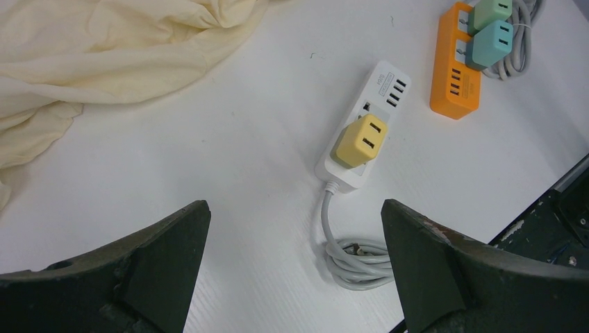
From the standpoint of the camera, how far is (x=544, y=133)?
0.429m

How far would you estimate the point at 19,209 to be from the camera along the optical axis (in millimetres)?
255

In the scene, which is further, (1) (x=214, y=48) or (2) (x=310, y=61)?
(2) (x=310, y=61)

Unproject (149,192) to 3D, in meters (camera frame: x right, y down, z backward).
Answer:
(-0.142, 0.024, -0.284)

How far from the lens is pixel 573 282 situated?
0.047m

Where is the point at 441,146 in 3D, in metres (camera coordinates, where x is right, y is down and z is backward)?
(0.180, -0.027, -0.378)

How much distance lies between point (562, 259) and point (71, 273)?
50.6 centimetres

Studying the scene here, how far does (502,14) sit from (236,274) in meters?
0.415

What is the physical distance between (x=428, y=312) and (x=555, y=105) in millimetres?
510

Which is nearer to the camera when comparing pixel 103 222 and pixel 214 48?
pixel 103 222

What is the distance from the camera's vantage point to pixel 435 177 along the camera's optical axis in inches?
14.42

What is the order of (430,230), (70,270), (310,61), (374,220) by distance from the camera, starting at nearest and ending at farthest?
(70,270)
(430,230)
(374,220)
(310,61)

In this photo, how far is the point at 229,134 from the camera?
315 mm

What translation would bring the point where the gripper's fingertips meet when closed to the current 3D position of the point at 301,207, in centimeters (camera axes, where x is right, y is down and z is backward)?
(0.4, 2.3, -16.7)

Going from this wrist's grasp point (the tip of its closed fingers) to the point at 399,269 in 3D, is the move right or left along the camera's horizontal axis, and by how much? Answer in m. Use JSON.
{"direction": "right", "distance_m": 0.044}

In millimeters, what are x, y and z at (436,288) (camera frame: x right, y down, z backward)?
(42, 37, -91)

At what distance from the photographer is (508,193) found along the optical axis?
0.388 metres

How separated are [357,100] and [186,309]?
27.1 centimetres

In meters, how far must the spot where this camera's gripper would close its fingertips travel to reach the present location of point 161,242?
0.068

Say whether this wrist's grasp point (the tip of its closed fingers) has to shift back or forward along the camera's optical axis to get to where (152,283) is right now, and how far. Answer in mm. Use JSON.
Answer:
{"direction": "back", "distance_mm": 59}

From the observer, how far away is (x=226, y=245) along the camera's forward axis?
289mm

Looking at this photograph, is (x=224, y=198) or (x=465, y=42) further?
(x=465, y=42)

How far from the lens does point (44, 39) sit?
0.260 meters

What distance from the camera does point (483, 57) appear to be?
0.355 m

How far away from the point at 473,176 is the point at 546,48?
0.281 meters

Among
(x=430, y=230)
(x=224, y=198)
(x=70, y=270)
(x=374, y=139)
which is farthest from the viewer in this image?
(x=224, y=198)

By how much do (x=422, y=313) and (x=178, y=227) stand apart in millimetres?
91
